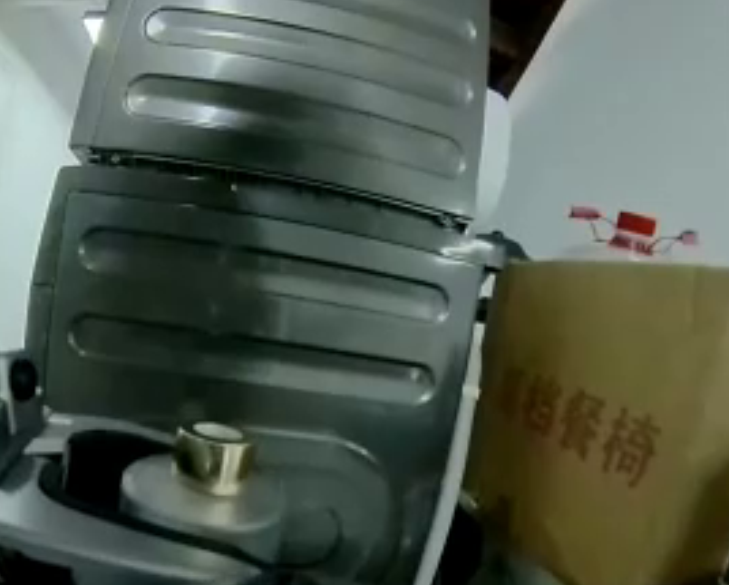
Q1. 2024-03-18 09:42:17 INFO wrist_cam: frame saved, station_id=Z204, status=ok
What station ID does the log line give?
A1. The station ID in the log line is Z204.

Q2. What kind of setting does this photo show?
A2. It shows an indoor space with plain pale walls.

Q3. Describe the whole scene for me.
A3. Two grey metal units with long rounded ridges are stacked in front of pale walls, and a brown cardboard box with red Chinese writing stands to their right. A small red and white item shows above the box. In the foreground, a shiny gold ring-shaped object sits on a round grey part.

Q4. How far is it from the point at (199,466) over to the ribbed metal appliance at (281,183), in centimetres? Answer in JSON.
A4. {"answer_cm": 35.5}

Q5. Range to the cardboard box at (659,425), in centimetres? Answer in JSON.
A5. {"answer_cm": 42.5}

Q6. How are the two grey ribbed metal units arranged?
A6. Stacked, one above the other

